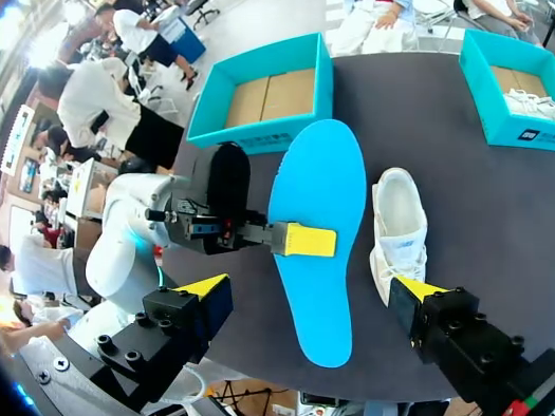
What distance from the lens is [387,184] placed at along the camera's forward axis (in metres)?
0.357

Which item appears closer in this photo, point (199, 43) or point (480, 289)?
point (480, 289)

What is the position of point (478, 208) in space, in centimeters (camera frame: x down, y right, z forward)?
(0.7, 43.2, 33.8)

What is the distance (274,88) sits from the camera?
63.7 centimetres

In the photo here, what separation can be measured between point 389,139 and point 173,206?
47.1 cm

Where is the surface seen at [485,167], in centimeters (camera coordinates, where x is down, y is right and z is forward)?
(-9.1, 47.4, 33.8)

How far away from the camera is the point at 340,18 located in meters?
1.581

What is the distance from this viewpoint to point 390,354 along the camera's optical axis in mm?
370

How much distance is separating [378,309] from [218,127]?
681 millimetres

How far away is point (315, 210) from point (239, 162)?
3.93 inches

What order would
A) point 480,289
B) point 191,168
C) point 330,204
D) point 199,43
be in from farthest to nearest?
point 199,43 → point 191,168 → point 480,289 → point 330,204

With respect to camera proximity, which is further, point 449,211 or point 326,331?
point 449,211

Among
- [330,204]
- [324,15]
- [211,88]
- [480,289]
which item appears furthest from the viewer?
[324,15]

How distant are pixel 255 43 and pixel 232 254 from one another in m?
2.430

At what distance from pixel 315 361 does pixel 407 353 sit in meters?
0.324

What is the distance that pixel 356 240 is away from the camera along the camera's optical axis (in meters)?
0.457

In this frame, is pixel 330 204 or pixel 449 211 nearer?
pixel 330 204

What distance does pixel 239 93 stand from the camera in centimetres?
70.2

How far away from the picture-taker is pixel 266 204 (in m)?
0.572

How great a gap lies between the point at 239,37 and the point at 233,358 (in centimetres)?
309.1

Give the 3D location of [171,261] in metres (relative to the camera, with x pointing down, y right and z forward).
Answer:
(0.187, -0.377, 0.708)

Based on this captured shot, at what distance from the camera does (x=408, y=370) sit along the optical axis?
13.35 inches

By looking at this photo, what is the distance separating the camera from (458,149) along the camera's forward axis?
1.238 feet
